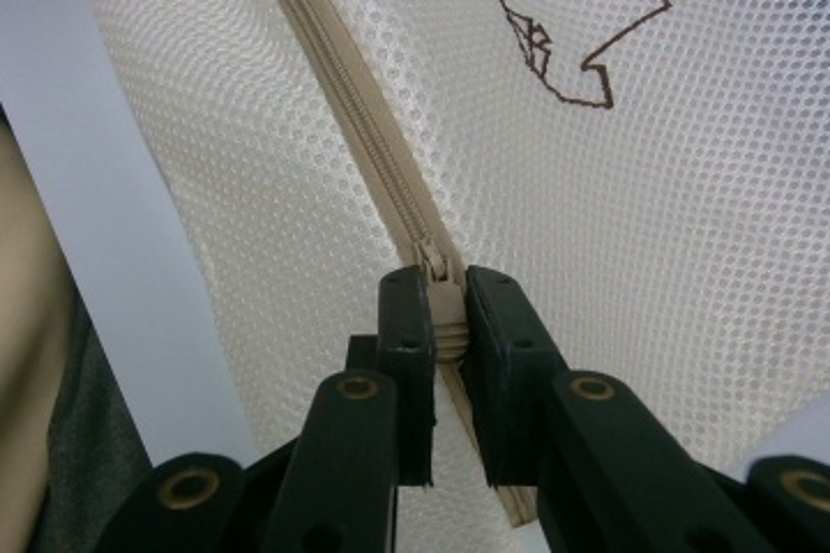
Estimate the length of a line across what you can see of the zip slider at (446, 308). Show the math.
Actual span ≈ 2.6 cm
Endpoints: (430, 235), (458, 361)
Apparent span = √((458 - 430)² + (361 - 235)²) = 129 px
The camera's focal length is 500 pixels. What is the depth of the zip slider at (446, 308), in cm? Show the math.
Depth = focal length × actual span / apparent span = 500 × 2.6 / 129 = 10.1 cm
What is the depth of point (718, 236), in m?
0.16
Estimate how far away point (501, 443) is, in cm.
7.7
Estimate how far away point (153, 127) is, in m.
0.14
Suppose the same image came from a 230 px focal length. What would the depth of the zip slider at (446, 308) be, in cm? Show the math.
Depth = focal length × actual span / apparent span = 230 × 2.6 / 129 = 4.6 cm
